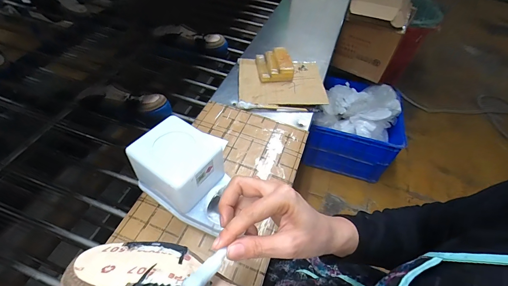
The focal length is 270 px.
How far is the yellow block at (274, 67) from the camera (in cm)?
67.6
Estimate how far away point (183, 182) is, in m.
0.368
